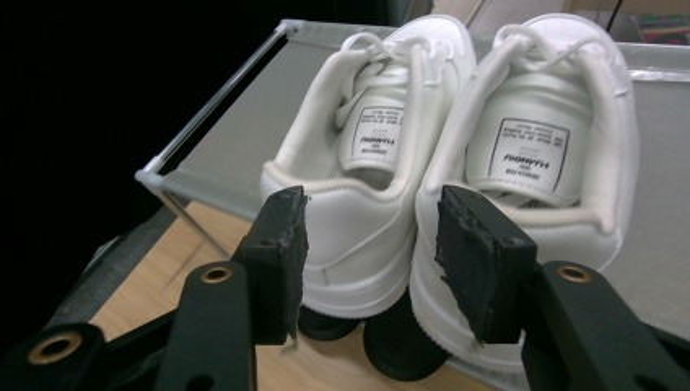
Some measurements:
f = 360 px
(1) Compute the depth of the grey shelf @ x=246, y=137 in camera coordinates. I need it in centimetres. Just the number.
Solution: 34.2
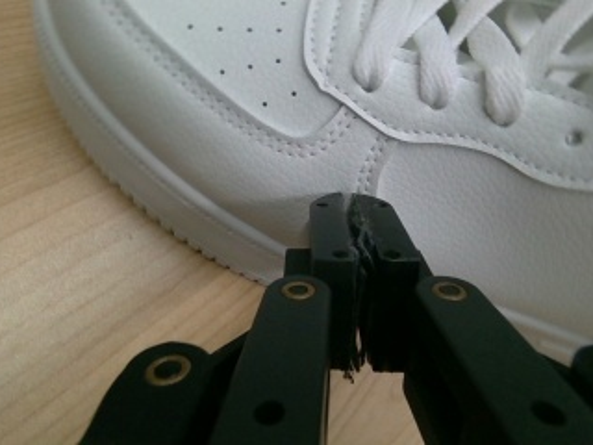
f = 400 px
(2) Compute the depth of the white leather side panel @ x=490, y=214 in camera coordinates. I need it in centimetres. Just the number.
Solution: 10.2
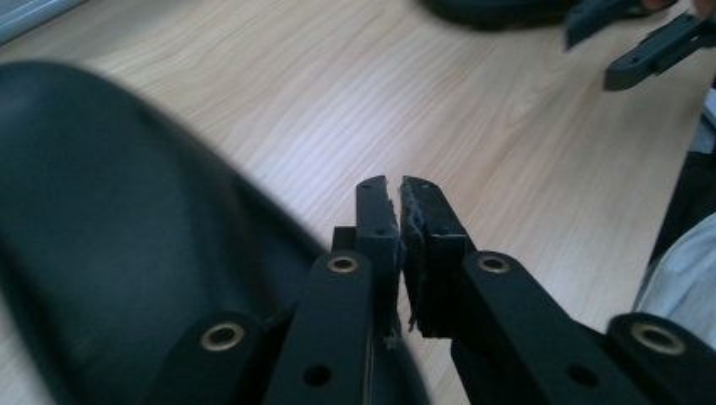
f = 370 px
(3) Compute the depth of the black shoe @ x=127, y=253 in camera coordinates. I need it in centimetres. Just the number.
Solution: 17.3
